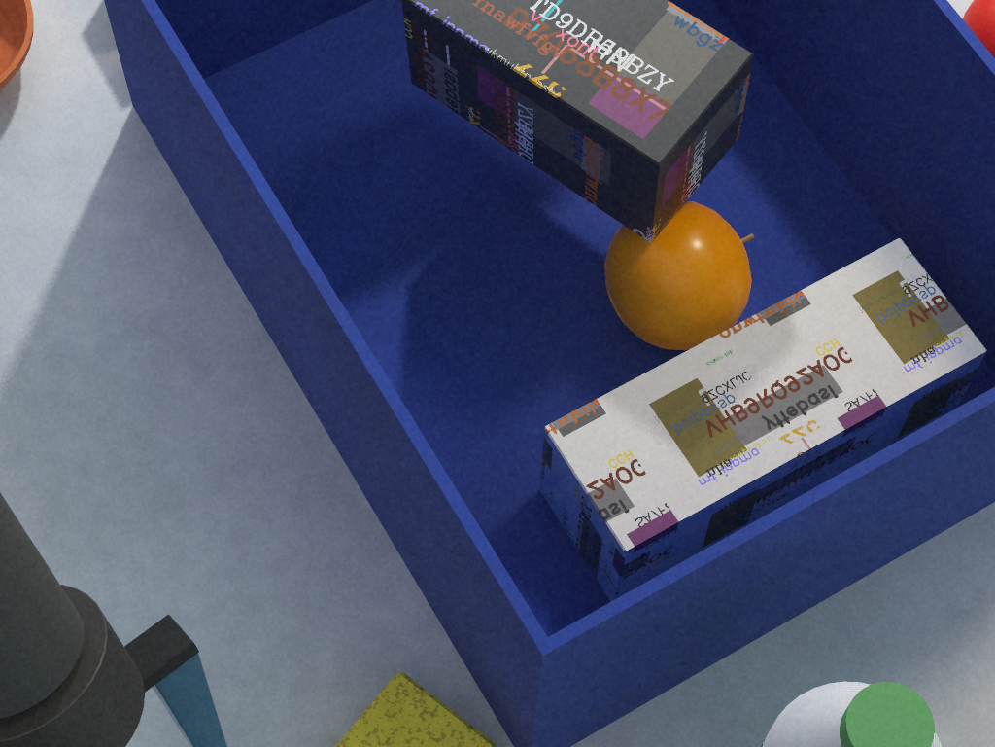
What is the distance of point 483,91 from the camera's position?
2.945ft

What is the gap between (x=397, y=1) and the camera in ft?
3.431

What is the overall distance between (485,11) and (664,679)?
30.4 cm

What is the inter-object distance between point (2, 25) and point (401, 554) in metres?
0.361

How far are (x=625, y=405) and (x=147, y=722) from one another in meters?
0.255

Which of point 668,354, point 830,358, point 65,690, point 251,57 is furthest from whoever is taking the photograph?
point 251,57

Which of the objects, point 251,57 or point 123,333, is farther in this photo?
point 251,57

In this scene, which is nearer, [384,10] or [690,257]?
[690,257]

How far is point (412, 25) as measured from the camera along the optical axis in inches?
35.12

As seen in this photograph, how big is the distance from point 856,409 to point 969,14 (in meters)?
0.253

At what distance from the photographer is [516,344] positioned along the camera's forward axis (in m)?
0.960

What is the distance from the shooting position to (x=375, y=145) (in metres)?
1.007

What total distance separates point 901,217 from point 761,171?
0.077 m

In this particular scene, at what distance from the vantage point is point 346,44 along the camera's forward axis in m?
1.034

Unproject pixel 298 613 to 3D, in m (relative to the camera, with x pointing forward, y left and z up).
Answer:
(0.903, 0.091, -0.110)

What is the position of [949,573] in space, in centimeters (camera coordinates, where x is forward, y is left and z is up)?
(91.7, -21.0, -9.3)

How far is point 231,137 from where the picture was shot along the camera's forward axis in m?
0.812

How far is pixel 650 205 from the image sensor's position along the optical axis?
87.6 centimetres

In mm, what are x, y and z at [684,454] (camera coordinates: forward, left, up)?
(859, -81, -35)

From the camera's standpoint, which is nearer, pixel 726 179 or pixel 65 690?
pixel 65 690

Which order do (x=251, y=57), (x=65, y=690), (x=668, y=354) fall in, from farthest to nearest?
(x=251, y=57) > (x=668, y=354) > (x=65, y=690)

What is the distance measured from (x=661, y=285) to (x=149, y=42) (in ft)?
0.835

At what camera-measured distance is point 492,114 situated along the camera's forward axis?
2.986ft
